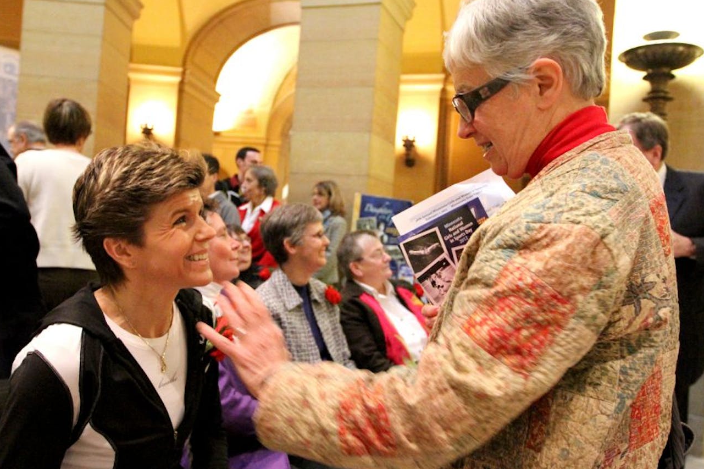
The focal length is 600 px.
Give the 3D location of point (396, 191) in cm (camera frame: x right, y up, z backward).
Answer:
(75, 73, -1008)

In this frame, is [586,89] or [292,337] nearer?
[586,89]

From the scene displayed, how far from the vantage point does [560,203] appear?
0.87m

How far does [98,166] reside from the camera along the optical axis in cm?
160

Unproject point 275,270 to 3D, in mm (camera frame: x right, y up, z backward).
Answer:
(-401, -191, -3145)

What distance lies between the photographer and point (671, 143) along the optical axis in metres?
4.48

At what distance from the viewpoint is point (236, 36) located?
1225 cm

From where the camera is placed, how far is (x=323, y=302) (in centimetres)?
311

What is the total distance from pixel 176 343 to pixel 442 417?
1.09 m

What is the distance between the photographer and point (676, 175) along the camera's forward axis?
3.27 m

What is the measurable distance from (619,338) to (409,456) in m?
0.37

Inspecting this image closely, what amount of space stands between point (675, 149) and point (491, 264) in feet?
14.1

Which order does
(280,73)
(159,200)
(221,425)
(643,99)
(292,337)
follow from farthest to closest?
(280,73)
(643,99)
(292,337)
(221,425)
(159,200)

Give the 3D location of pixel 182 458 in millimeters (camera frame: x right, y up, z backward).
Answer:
(-514, -681, -1814)

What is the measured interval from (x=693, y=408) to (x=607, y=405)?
13.6 ft

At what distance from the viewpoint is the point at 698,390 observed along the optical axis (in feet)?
14.2

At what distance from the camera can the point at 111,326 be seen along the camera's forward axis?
1.56 metres

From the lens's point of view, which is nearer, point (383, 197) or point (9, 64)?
point (383, 197)

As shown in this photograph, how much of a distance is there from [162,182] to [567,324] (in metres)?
1.16

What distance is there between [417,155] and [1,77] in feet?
19.6

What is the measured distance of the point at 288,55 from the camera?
15582 mm

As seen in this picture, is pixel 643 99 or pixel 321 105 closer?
pixel 643 99

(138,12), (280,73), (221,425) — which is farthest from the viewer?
(280,73)
